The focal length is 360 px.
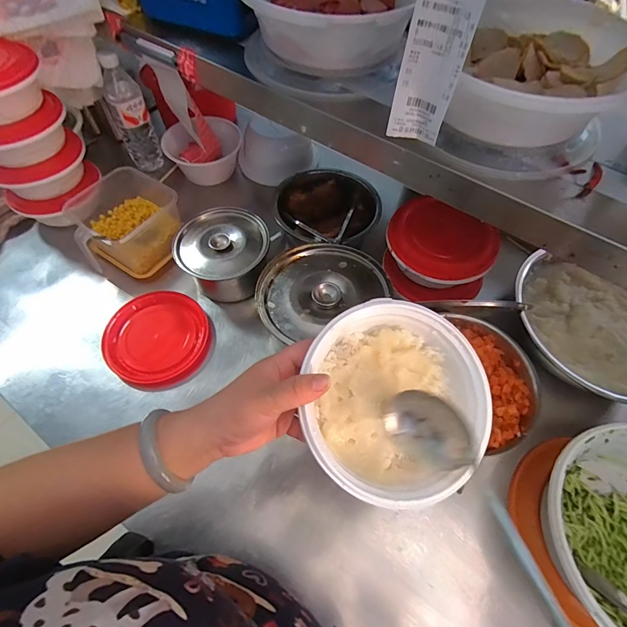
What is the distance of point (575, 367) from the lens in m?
0.554

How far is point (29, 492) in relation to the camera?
10.20 inches

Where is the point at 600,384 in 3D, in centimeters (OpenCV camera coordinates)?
(42.9, 10.5, 54.2)

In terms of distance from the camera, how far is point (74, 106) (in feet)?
2.410

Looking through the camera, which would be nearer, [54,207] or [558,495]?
[558,495]

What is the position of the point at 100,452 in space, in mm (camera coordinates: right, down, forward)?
(-165, 108, 281)

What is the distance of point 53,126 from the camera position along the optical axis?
0.604 m

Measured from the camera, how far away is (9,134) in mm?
612

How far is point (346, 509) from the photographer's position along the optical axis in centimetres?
47.9

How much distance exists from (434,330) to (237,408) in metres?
0.189

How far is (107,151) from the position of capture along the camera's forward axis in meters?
0.885

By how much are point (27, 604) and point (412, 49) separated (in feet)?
1.541

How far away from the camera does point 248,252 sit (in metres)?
0.609

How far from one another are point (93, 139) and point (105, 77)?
9.93 inches

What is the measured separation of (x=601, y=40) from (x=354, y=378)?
0.490 metres

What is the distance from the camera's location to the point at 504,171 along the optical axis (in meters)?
0.404

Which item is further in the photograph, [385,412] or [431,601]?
[431,601]

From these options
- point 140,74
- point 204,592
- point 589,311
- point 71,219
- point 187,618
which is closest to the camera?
point 187,618

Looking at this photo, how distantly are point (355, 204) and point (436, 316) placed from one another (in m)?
0.415

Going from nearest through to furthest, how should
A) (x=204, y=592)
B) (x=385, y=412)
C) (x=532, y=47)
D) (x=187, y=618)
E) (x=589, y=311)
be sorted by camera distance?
1. (x=187, y=618)
2. (x=204, y=592)
3. (x=385, y=412)
4. (x=532, y=47)
5. (x=589, y=311)

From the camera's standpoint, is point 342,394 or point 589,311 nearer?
point 342,394

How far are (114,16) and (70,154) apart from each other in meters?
0.240

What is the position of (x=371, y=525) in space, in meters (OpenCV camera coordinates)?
(0.075, 0.278, 0.476)
